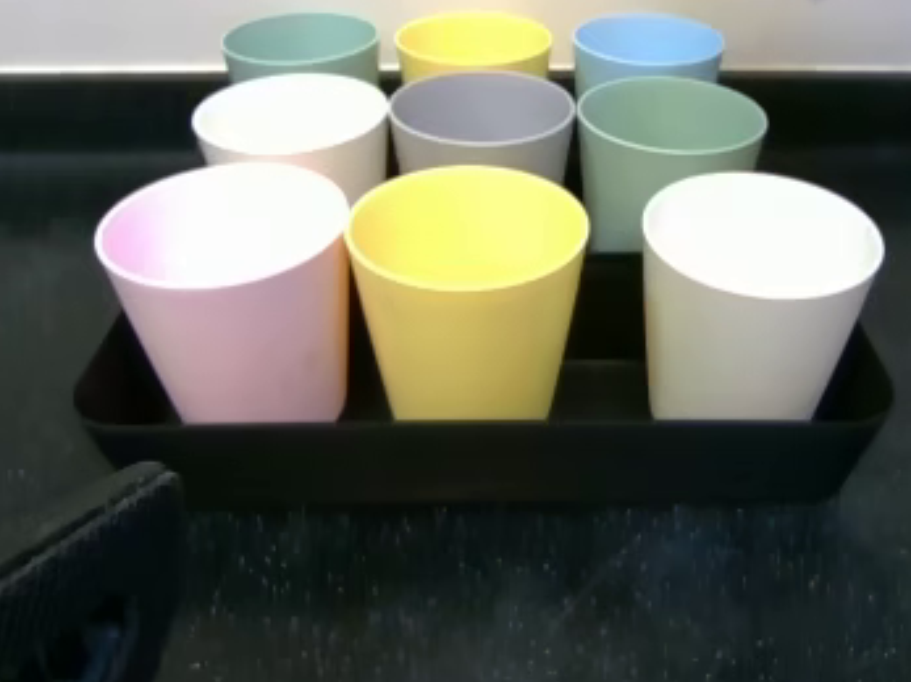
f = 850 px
[request] Before I do anything, I need to know how wide the pink cup at (224, 255) is. Roughly is fine. Reply in plain English.
[reply] My estimate is 6 centimetres.
[request] What's the camera depth reading for the green cup at (673, 127)? Roughly is fine. Reply in plain English.
[reply] It's roughly 37 centimetres from the lens.
[request] I need the width of the white cup at (765, 247). Roughly is fine. Reply in plain English.
[reply] 6 centimetres wide.
[request] Could you tell me whether the yellow cup at (468, 232) would fit into a gap 3.3 centimetres wide? Reply YES or NO.
[reply] NO
[request] Could you tell me how far apart the yellow cup at (468, 232) and the black tray at (597, 455) really are? Roughly is fine. Reply in plain English.
[reply] Looks like 9 centimetres.
